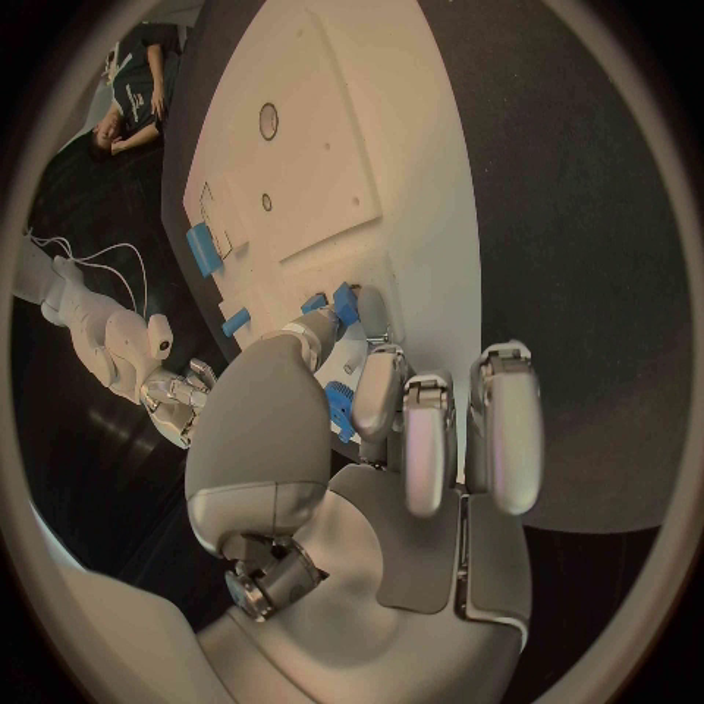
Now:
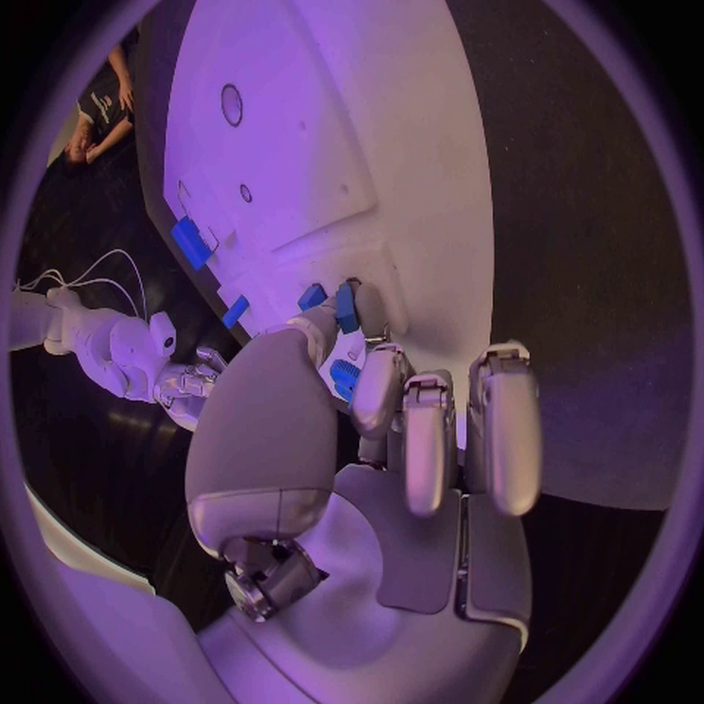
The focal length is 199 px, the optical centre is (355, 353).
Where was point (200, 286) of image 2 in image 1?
[200, 301]
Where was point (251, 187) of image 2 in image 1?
[272, 196]
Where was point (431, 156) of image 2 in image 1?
[428, 177]
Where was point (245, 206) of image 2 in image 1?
[264, 214]
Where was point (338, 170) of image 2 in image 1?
[351, 186]
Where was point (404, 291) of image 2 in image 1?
[401, 301]
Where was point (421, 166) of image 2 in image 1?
[419, 186]
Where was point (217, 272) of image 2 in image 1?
[222, 284]
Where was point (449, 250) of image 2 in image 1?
[442, 258]
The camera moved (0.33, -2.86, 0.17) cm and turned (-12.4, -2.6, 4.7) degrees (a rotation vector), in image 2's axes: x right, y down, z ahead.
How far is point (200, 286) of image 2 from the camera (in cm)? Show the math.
In image 1: (200, 301)
Lens distortion: too large to triangulate
Estimated depth ~ 40.4 cm
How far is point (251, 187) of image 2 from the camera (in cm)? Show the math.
In image 1: (272, 196)
Lens distortion: too large to triangulate
Estimated depth ~ 11.2 cm
